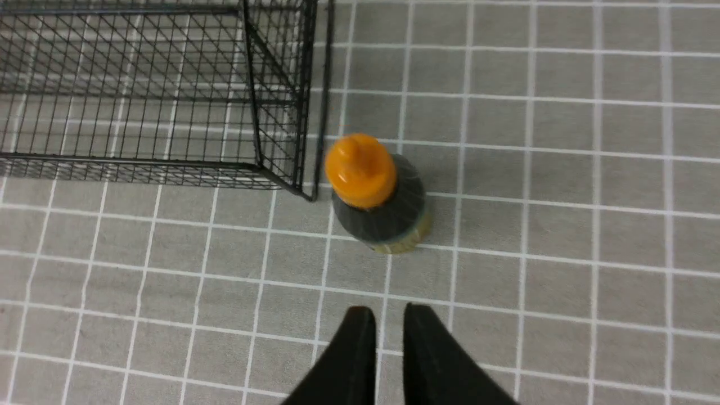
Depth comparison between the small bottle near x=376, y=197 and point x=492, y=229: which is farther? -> point x=492, y=229
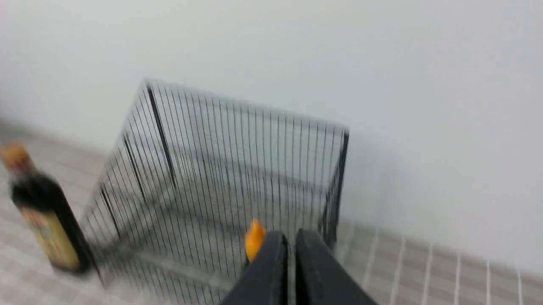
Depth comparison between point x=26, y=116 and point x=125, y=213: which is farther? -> point x=26, y=116
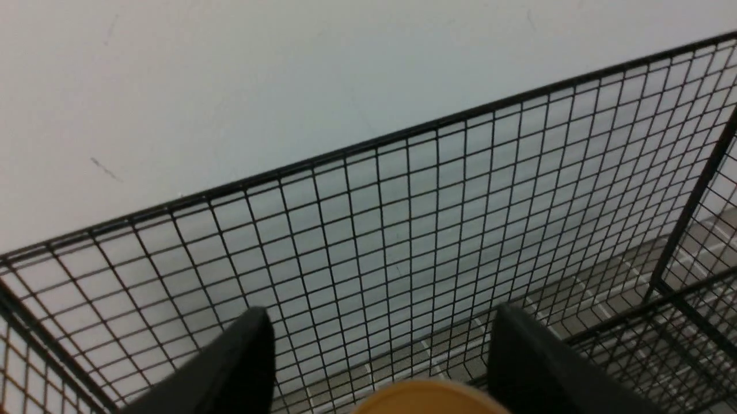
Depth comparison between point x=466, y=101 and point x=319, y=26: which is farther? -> point x=466, y=101
